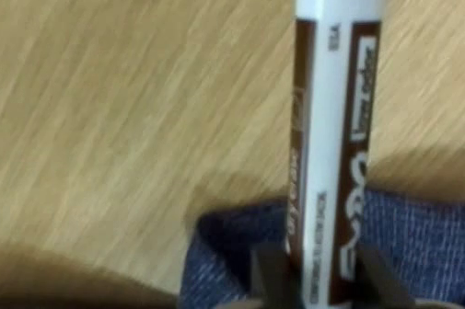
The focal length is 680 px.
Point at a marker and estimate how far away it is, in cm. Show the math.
Location: (334, 103)
Opposite edges: (290, 143), (368, 147)
Size in the image = sqrt((368 - 290)**2 + (147 - 143)**2) = 78 px
True size ~ 1.6 cm
Depth = focal length * true size / size in the image = 680 * 1.6 / 78 = 13.9 cm
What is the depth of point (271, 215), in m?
0.27
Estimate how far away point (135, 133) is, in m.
0.26
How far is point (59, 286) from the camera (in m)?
0.29
